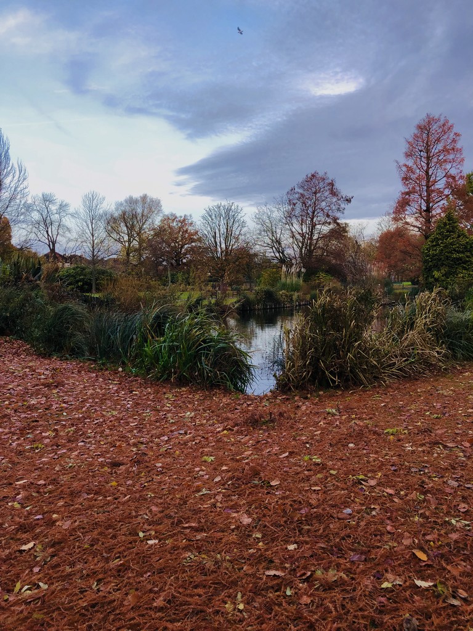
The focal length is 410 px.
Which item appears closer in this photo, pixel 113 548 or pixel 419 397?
pixel 113 548

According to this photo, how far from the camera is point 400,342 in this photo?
7246mm

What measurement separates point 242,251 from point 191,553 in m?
27.7

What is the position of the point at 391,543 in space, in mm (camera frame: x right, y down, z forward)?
(845, 1242, 2256)

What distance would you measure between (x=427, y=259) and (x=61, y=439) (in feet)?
56.2

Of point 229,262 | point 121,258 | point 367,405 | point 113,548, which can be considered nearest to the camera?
point 113,548

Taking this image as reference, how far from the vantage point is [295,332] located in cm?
651

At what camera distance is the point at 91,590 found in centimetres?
201

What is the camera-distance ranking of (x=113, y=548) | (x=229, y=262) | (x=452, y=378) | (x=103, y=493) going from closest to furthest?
(x=113, y=548) → (x=103, y=493) → (x=452, y=378) → (x=229, y=262)

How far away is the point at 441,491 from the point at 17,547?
8.73 feet

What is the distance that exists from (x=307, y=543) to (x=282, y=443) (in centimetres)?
161

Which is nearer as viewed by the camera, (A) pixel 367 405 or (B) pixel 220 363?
(A) pixel 367 405

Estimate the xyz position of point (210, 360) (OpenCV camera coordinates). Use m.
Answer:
(-0.41, 0.72, 6.62)

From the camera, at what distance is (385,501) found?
2674 millimetres

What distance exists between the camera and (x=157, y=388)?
6387mm

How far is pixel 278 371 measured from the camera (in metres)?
7.69

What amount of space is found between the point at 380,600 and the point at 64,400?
4.70m

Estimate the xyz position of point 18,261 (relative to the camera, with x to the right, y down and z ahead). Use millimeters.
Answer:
(-8133, -2013, 15445)

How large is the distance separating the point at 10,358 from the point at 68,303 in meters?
2.62

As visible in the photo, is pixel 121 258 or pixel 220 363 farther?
pixel 121 258

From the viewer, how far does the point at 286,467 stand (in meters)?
3.29

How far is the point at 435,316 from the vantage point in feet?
26.4

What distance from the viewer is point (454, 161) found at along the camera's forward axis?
878 inches
